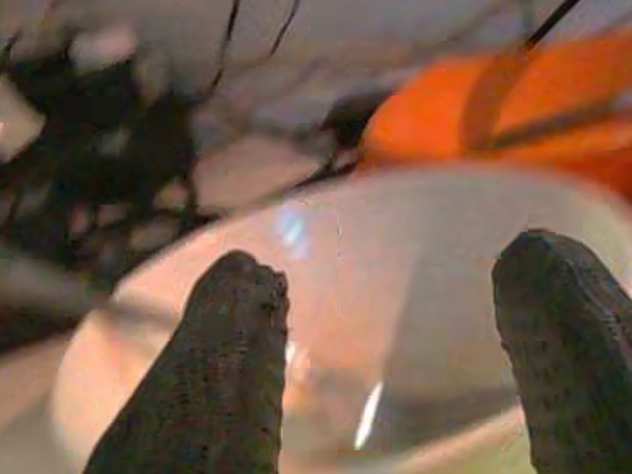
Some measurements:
The z-distance from the camera to the spot at (0,101) is 0.542 metres.
As far as I can tell, the spot at (503,21) is 0.500 metres from the camera.
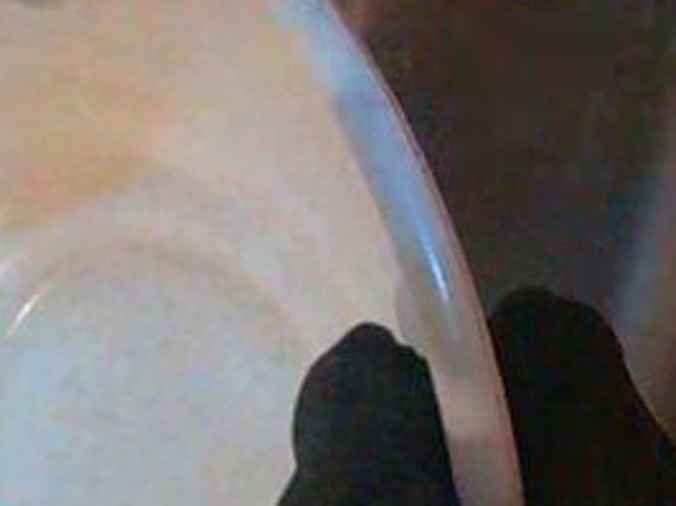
The z-distance from the camera to the spot at (130,499) is 0.144 metres.
As far as I can tell, the spot at (433,16) is 0.425 metres from the camera.
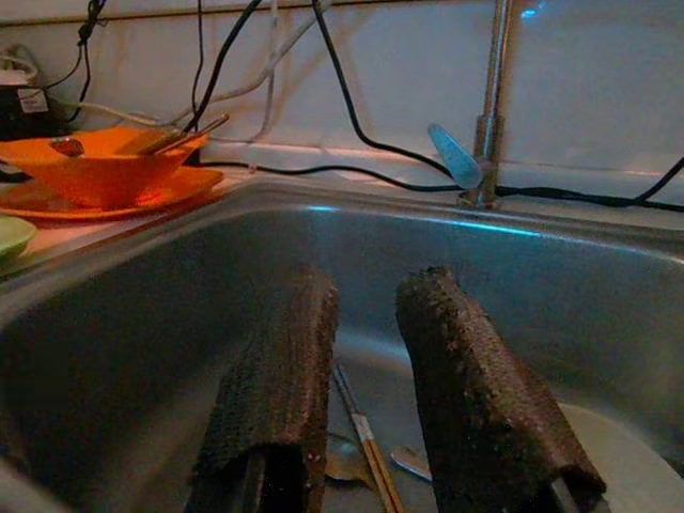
The z-distance from the camera to the spot at (300,400) is 0.061 metres.
As far as I can tell, the spot at (478,21) is 0.426 metres from the camera.
